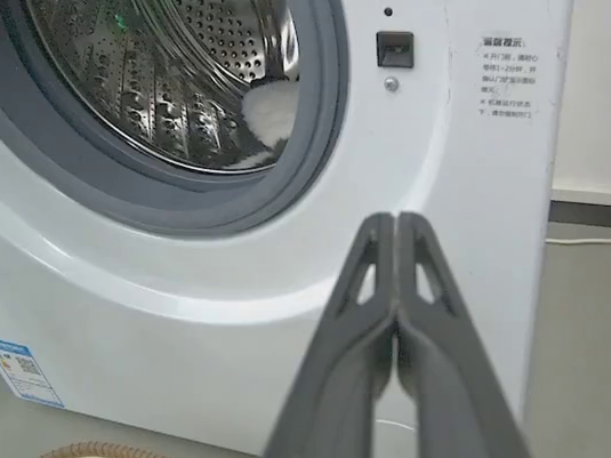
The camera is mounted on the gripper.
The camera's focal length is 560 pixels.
### How far does the camera sit from the point at (232, 288)?
~50.8 centimeters

### How far does the camera sit from the point at (216, 58)?
~78.3 centimeters

### How far does the camera sit from the point at (432, 203)?
~35.5 centimeters

### How far does the camera sit from the point at (197, 322)?
~52.4 centimeters

